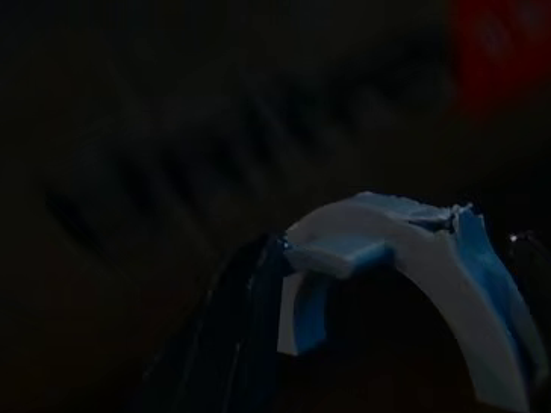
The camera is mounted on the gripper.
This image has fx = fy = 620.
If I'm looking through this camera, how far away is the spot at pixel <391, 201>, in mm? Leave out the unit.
105

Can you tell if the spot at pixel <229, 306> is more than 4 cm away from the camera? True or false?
True

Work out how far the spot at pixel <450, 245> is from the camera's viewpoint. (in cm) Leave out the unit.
9.0

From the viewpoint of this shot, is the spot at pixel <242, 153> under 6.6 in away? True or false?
False

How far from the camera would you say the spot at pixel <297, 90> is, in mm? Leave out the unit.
215

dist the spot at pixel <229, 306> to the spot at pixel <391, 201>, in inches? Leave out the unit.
1.4

